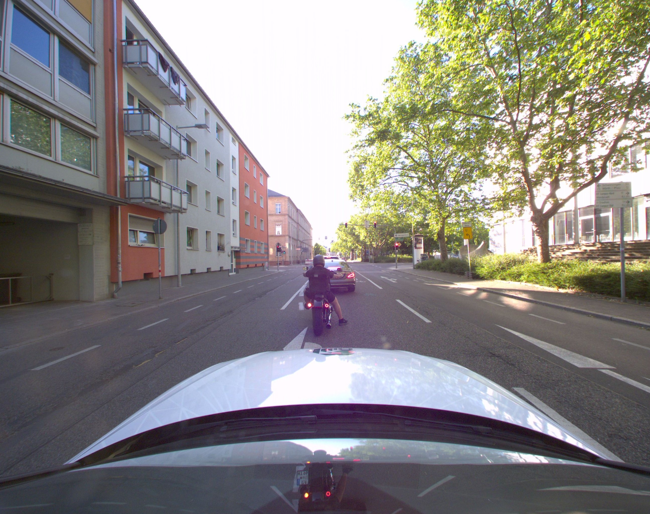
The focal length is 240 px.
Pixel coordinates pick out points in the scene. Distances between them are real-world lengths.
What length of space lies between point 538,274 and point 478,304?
206 inches

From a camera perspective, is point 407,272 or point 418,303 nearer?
point 418,303

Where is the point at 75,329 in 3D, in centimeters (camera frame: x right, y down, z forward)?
(-615, 176, 588)

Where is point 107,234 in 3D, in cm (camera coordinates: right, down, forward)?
(-858, -79, 939)

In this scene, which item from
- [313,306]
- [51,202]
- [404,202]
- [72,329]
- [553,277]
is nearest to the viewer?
[313,306]

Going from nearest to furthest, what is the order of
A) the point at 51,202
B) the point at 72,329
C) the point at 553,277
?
the point at 72,329 < the point at 51,202 < the point at 553,277

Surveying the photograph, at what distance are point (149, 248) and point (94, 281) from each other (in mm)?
2723

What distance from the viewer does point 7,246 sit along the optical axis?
9.10m

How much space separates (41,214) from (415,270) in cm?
2423

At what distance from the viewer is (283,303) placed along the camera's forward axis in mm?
8294

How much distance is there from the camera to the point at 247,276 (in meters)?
20.7

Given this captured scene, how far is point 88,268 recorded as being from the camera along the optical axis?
888cm

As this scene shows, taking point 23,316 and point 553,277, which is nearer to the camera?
point 23,316

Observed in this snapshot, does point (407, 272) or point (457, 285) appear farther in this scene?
point (407, 272)

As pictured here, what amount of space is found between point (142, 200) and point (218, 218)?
26.8ft

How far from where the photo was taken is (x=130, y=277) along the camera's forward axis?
401 inches

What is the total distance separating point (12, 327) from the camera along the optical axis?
19.3ft

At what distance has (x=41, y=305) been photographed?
7971 millimetres

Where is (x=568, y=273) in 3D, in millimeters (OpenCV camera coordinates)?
(9023, 675, 9178)

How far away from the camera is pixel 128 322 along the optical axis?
21.0 feet

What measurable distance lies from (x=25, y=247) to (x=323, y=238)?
145 feet

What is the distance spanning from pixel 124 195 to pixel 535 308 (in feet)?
50.2

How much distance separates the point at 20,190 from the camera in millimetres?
6807
